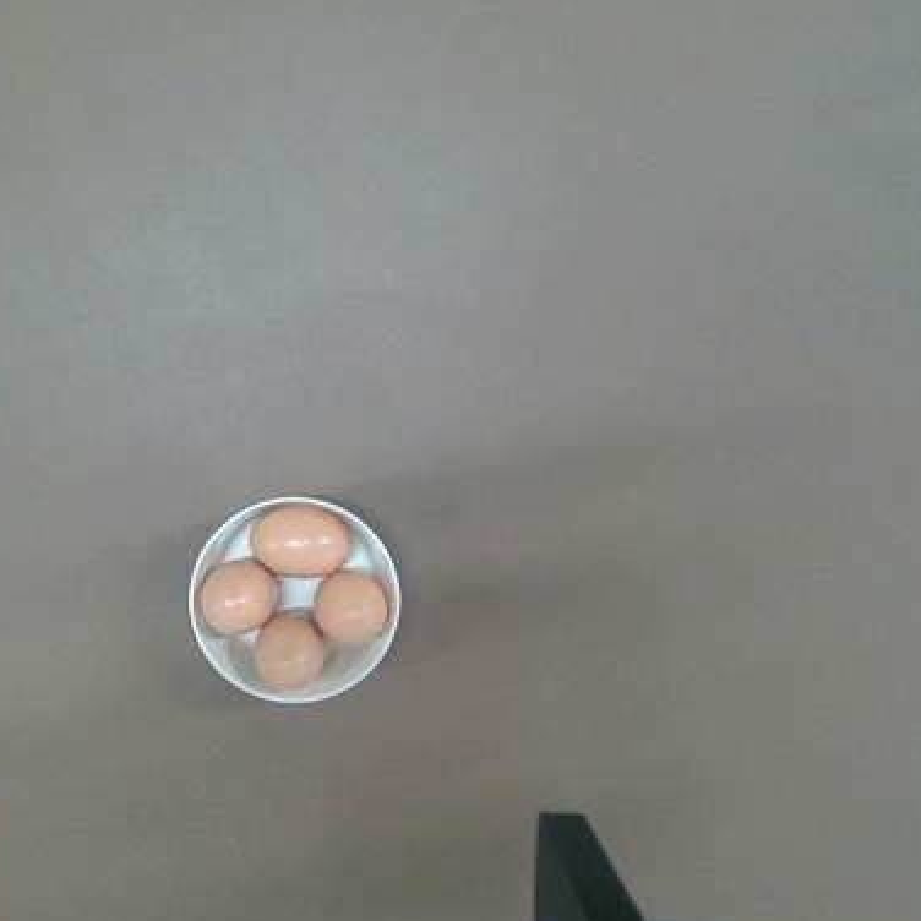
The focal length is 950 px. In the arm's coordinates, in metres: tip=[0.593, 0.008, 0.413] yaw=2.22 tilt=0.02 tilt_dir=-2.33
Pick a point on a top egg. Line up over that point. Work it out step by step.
Top egg: pixel (300, 540)
Where the gripper would land: (306, 531)
Offset right in the image ~ -0.004 m
Offset up in the image ~ -0.005 m
Image right, in the arm's axes = (cos(yaw), sin(yaw)) = (cos(2.22), sin(2.22)) = (-0.605, 0.797)
Image up, in the arm's axes = (-sin(yaw), cos(yaw)) = (-0.797, -0.605)
Move = offset right * image right + offset up * image up = -0.004 * (-0.605, 0.797) + (-0.005) * (-0.797, -0.605) = (0.006, 0.000) m
Target = tip + move = (0.593, 0.008) + (0.006, 0.000) = (0.599, 0.008) m
Length of the move = sqrt(0.006**2 + 0.000**2) = 0.006 m
Lined up to begin with (within 0.02 m)? 0.006 < 0.02, so yes
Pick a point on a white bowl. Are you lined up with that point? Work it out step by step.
White bowl: pixel (349, 667)
Where the gripper would land: (306, 531)
Offset right in the image ~ 0.024 m
Offset up in the image ~ -0.080 m
Image right, in the arm's axes = (cos(yaw), sin(yaw)) = (cos(2.22), sin(2.22)) = (-0.605, 0.797)
Image up, in the arm's axes = (-sin(yaw), cos(yaw)) = (-0.797, -0.605)
Move = offset right * image right + offset up * image up = 0.024 * (-0.605, 0.797) + (-0.080) * (-0.797, -0.605) = (0.049, 0.068) m
Target = tip + move = (0.593, 0.008) + (0.049, 0.068) = (0.642, 0.076) m
Length of the move = sqrt(0.049**2 + 0.068**2) = 0.084 m
Lined up (within 0.02 m)? 0.084 >= 0.02, so no
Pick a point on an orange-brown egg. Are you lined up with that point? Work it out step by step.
Orange-brown egg: pixel (287, 655)
Where the gripper would land: (306, 531)
Offset right in the image ~ -0.011 m
Offset up in the image ~ -0.069 m
Image right, in the arm's axes = (cos(yaw), sin(yaw)) = (cos(2.22), sin(2.22)) = (-0.605, 0.797)
Image up, in the arm's axes = (-sin(yaw), cos(yaw)) = (-0.797, -0.605)
Move = offset right * image right + offset up * image up = -0.011 * (-0.605, 0.797) + (-0.069) * (-0.797, -0.605) = (0.062, 0.033) m
Target = tip + move = (0.593, 0.008) + (0.062, 0.033) = (0.655, 0.041) m
Length of the move = sqrt(0.062**2 + 0.033**2) = 0.070 m
Lined up (within 0.02 m)? 0.070 >= 0.02, so no
